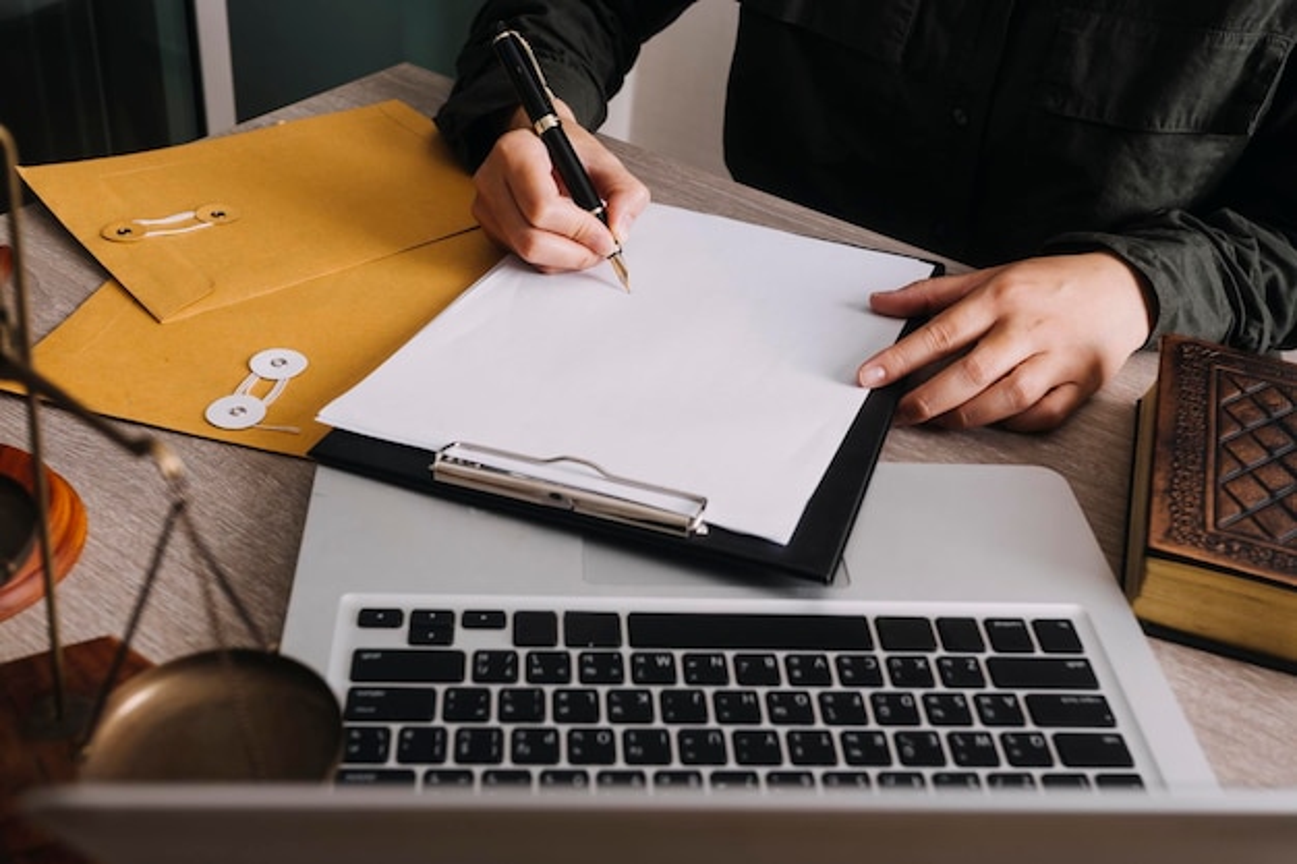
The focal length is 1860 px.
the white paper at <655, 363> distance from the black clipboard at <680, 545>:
11.7 centimeters
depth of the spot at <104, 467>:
73.9 centimeters
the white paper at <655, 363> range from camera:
79.8 centimeters
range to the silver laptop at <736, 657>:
67.0 centimeters
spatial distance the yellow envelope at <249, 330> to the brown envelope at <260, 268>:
5.3 centimeters
